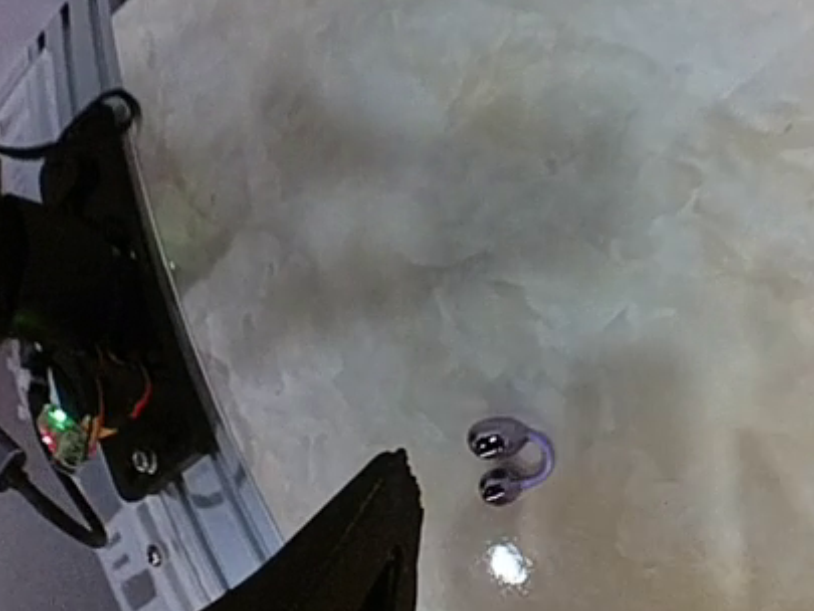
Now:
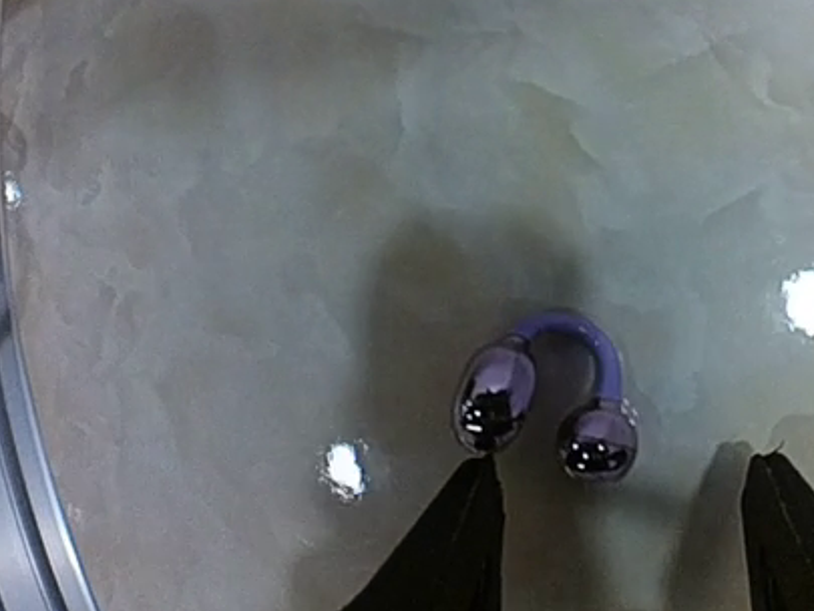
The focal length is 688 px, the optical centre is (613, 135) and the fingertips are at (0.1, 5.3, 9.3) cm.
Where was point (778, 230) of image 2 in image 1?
[638, 328]
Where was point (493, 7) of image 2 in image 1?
[472, 239]
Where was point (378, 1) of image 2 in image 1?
[411, 249]
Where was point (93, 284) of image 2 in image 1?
[294, 436]
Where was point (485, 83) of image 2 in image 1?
[478, 284]
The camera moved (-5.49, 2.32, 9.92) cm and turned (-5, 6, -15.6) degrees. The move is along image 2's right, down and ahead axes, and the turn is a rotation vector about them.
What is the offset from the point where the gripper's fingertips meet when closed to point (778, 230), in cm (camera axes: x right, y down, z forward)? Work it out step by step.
Same point in image 1: (638, 328)
Lens distortion: small
With the camera's turn undone = (638, 328) rotated by (5, -6, 15.6) degrees = (523, 256)
Parallax in x = 523 − 778 = -255 px
Pixels from centre = 523 − 613 = -90 px
Depth = (focal length × move right − pixels from centre × move ahead) ÷ parallax = (688 × (-5.49) − (-90) × 9.92) ÷ (-255) = (-3777.12 − (-892.8)) ÷ (-255) = -2884.32 ÷ (-255) = 11.3 cm
Right of the camera = (x − centre x) × depth ÷ focal length = (778 − 613) × 11.3 ÷ 688 = 2.7 cm
Down from the camera = (y − centre y) × depth ÷ focal length = (230 − 135) × 11.3 ÷ 688 = 1.6 cm
From the fingertips = (right, down, depth) − fingertips = (2.7, 1.6, 11.3) − (0.1, 5.3, 9.3) = (2.6, -3.7, 2.0) cm
If I closed now, would that point be between the fingertips? no
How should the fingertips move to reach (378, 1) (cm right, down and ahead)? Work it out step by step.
Same point in image 1: (411, 249)
Lens distortion: too large to triangulate
Depth ≈ 12.7 cm
Right of the camera ≈ -4.6 cm
Down from the camera ≈ -2.6 cm
From the fingertips = (right, down, depth) − fingertips = (-4.6, -2.6, 12.7) − (0.1, 5.3, 9.3) = (-4.7, -7.9, 3.4) cm
If I closed now, would that point be between the fingertips? no
